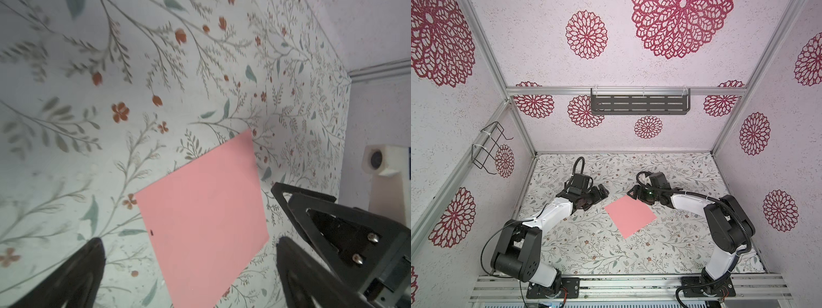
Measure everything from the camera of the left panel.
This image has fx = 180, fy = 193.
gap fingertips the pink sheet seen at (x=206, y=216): 15.0 cm
